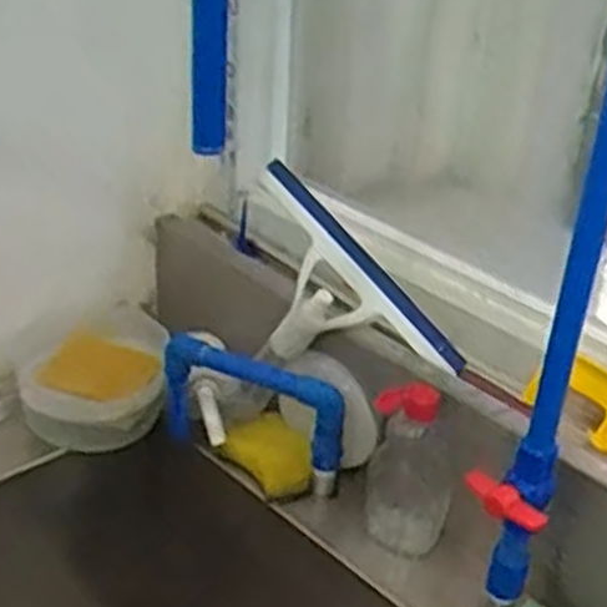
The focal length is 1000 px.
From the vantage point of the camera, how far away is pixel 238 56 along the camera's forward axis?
100.8 cm

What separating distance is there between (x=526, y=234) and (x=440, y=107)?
0.670ft

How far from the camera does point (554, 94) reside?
1.236 meters

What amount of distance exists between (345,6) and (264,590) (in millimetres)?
688

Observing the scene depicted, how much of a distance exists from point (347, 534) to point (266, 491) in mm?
88

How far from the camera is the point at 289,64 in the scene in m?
1.085

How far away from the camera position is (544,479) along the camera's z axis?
706 mm

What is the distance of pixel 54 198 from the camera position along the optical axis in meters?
1.033

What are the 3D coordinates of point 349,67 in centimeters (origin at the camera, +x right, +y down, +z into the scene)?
(5.4, -27.1, 116.1)

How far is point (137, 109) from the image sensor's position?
1038mm

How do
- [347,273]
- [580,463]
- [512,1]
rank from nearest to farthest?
[580,463] < [347,273] < [512,1]

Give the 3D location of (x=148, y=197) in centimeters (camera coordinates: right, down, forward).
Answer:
(-16.5, -11.3, 108.0)

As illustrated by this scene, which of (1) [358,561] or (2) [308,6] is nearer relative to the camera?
(1) [358,561]

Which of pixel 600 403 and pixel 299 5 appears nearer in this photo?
pixel 600 403

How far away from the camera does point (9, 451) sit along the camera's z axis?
3.080ft

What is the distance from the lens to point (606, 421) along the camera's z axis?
2.571 ft

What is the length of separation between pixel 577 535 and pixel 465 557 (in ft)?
0.394

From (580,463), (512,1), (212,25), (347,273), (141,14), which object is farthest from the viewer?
(512,1)

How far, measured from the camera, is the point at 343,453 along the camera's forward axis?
3.008 ft

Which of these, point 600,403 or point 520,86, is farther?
point 520,86

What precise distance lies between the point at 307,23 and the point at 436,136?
272 mm

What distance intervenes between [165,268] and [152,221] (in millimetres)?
54

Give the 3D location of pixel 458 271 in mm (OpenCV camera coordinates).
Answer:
(141, -30, 908)
